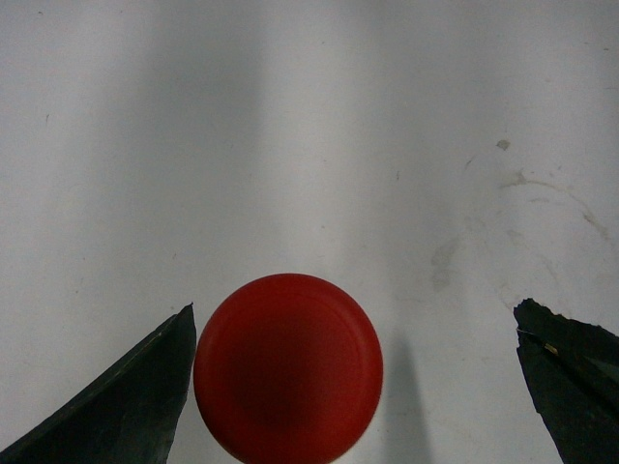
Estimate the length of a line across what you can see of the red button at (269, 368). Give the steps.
Actual span ≈ 3.6 cm
Edge pixels: (194, 368), (382, 368)
Span in pixels = 382 − 194 = 188 px
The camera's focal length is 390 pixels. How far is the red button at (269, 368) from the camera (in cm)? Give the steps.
Distance from the camera = focal length × actual span ÷ span in pixels = 390 × 3.6 ÷ 188 = 7.5 cm
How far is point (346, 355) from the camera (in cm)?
7.5
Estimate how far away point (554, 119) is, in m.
0.172
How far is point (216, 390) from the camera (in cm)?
7.2
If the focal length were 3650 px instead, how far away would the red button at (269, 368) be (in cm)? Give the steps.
Distance from the camera = focal length × actual span ÷ span in pixels = 3650 × 3.6 ÷ 188 = 69.9 cm
